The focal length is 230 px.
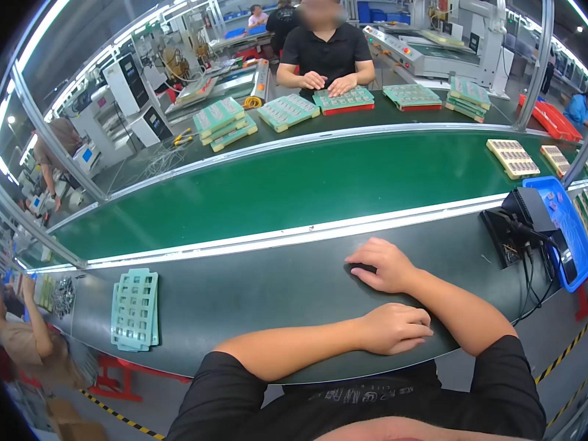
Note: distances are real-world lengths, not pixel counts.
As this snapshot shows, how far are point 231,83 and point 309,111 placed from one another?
3.409 meters

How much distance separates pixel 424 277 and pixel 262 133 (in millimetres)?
697

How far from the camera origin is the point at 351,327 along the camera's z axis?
1.041 feet

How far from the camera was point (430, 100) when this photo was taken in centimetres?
65.1

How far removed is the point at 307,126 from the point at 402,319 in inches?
26.82

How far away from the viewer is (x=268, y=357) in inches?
11.88

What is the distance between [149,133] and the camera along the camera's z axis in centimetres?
86.8

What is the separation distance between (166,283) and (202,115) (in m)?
0.624

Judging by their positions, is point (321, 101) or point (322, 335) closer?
point (322, 335)

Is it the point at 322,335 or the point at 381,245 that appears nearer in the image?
the point at 322,335

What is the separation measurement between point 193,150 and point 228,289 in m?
0.600

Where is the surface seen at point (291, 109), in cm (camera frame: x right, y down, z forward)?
(-1.2, -40.2, 74.9)

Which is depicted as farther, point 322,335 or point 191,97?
point 191,97

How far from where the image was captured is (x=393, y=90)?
0.726 m

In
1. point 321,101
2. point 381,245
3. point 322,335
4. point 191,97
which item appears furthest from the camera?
point 191,97

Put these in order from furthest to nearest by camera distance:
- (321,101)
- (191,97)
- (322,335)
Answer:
(191,97) > (321,101) > (322,335)

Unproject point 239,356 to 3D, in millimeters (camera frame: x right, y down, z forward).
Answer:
(-90, 215, 304)

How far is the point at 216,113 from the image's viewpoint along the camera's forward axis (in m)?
0.731

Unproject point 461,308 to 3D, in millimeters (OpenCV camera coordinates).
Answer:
(280, 149, 281)

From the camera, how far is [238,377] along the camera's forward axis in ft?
0.834

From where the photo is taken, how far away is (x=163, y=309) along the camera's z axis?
45.8cm

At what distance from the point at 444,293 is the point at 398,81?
3.973ft

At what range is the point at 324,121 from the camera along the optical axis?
2.430 ft
